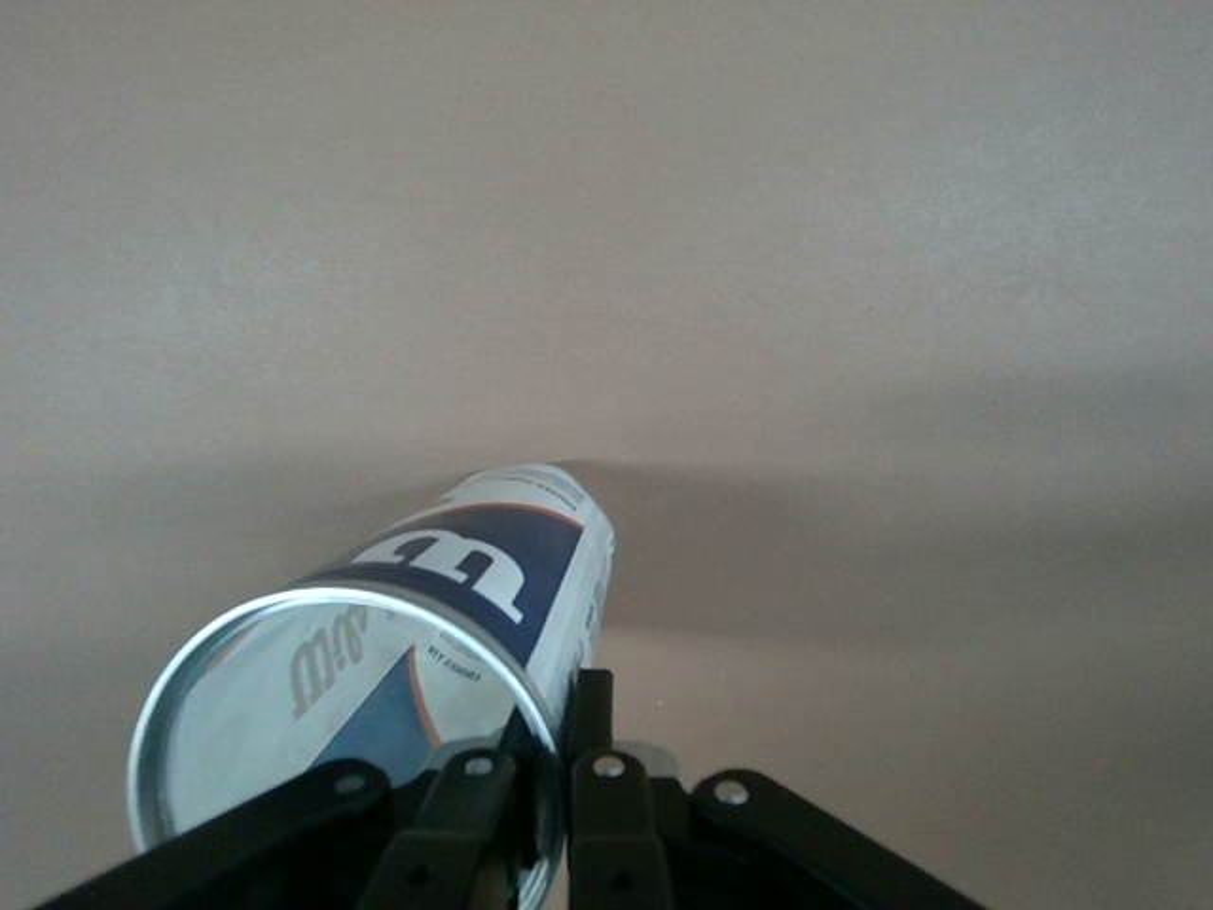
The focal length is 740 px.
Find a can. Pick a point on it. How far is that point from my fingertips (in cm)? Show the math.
Where the fingertips would meet: at (566, 740), depth ≈ 16.4 cm
Can: at (398, 658), depth ≈ 19.9 cm
Ahead = object depth − fingertip depth = 19.9 − 16.4 = 3.5 cm
Right of the fingertips ≈ -4.8 cm
Down from the fingertips ≈ -0.9 cm
Total distance = √(ahead² + right² + down²) = √(3.5² + (-4.8)² + (-0.9)²) = 6.0 cm
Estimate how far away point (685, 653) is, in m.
0.333
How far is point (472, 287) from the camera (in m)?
0.313
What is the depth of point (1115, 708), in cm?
32.8
